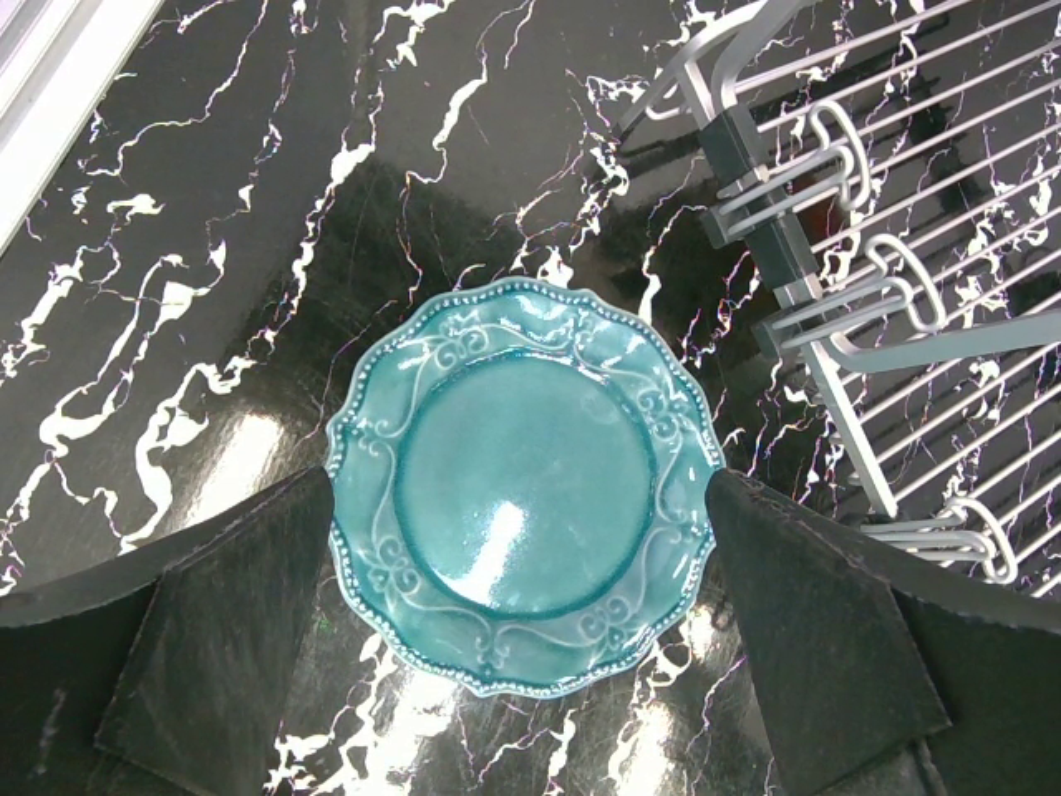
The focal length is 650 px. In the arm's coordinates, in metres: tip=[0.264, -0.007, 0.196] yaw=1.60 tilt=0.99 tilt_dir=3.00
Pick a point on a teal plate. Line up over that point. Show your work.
Teal plate: pixel (524, 455)
Spot straight below the gripper: (436, 477)
Gap right in the image ~ 0.045 m
Gap up in the image ~ 0.013 m
Image right, in the arm's axes = (cos(yaw), sin(yaw)) = (cos(1.60), sin(1.60)) = (-0.029, 1.000)
Image up, in the arm's axes = (-sin(yaw), cos(yaw)) = (-1.000, -0.029)
Move = gap right * image right + gap up * image up = 0.045 * (-0.029, 1.000) + 0.013 * (-1.000, -0.029) = (-0.014, 0.045) m
Goal = tip + move = (0.264, -0.007) + (-0.014, 0.045) = (0.250, 0.038) m
Distance to move = sqrt((-0.014)**2 + 0.045**2) = 0.047 m
Lined up before moving (within 0.02 m)? 0.047 >= 0.02, so no
